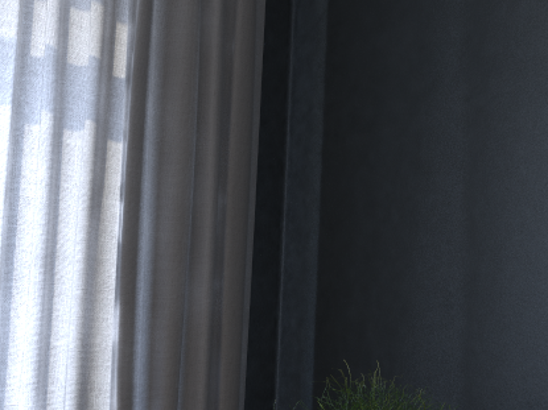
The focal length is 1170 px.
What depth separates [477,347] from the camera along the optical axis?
3198mm

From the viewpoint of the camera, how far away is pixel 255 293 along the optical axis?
390 cm

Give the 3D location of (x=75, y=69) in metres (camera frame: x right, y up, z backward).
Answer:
(-0.55, 0.38, -3.37)

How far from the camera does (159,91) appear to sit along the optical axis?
3.58 m

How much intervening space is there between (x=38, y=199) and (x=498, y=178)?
127 cm

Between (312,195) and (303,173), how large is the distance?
10cm

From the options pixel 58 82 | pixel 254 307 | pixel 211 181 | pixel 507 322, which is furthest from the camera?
pixel 254 307

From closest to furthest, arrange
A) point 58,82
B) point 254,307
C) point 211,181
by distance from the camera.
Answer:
point 58,82 → point 211,181 → point 254,307

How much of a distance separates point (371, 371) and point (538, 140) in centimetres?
89

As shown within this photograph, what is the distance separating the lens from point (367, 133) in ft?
12.2

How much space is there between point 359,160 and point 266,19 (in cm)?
67

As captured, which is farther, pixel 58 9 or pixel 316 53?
pixel 316 53

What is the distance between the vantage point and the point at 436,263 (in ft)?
11.1

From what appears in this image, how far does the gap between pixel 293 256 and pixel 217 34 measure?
0.78 metres

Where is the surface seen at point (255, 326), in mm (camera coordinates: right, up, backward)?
(-61, -404, -3883)

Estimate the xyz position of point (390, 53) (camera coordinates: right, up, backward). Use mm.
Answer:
(365, 473, -3700)

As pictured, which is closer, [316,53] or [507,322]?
[507,322]

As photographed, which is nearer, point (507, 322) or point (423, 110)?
point (507, 322)

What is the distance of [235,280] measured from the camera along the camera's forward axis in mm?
3595

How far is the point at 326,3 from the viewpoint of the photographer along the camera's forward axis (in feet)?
13.2

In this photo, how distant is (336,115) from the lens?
387cm

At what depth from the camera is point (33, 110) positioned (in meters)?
3.26

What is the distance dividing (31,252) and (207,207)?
588mm
